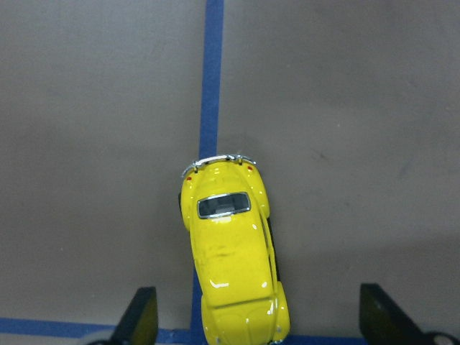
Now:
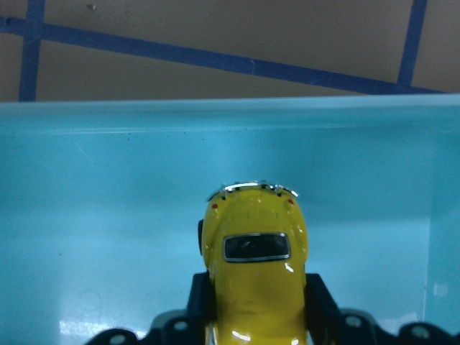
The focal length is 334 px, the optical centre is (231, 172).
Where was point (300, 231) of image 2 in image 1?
moved
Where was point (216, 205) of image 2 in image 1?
moved
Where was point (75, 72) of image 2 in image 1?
out of view
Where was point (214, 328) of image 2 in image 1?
moved
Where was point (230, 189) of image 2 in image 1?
moved
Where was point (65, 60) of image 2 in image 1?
out of view
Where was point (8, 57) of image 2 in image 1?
out of view
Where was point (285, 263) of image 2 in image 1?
moved
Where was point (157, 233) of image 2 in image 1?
out of view
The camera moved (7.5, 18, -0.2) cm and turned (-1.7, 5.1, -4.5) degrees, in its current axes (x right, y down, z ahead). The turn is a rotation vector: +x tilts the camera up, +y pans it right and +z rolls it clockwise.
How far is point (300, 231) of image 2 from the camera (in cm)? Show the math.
In image 1: it moved, so can't triangulate
Depth by eye: about 14.9 cm
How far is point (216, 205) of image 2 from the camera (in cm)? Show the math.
In image 1: it moved, so can't triangulate
Depth by eye: about 15.2 cm
